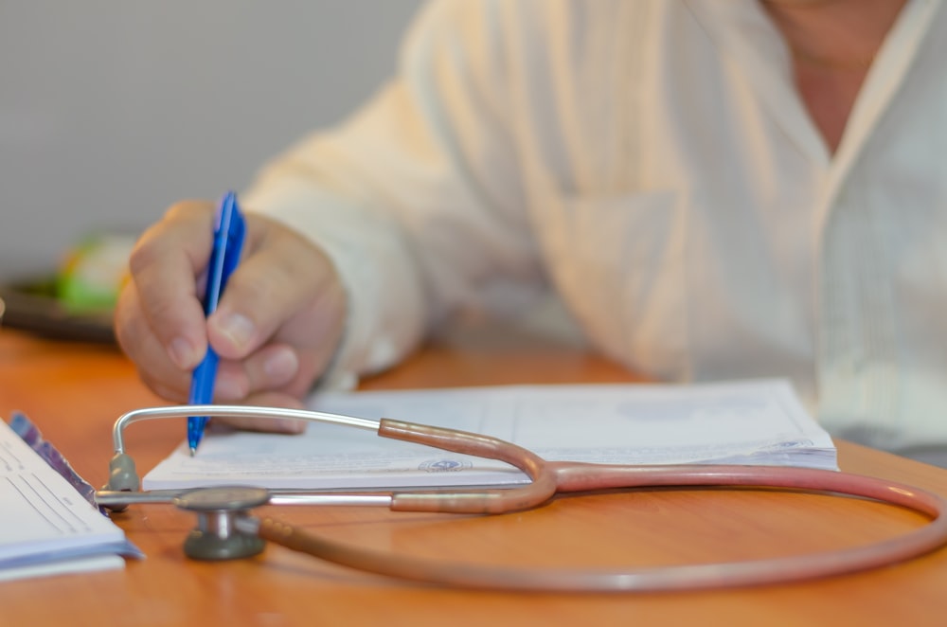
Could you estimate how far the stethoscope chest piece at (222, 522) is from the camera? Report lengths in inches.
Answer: I'd estimate 23.8 in.
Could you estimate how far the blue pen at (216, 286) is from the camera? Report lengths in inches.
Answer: I'd estimate 30.7 in.
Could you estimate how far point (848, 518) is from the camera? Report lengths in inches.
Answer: I'd estimate 25.0 in.
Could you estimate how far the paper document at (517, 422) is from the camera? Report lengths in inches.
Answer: I'd estimate 30.2 in.
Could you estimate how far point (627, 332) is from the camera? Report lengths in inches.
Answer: I'd estimate 40.8 in.
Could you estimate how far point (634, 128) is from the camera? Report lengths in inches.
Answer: I'd estimate 39.6 in.
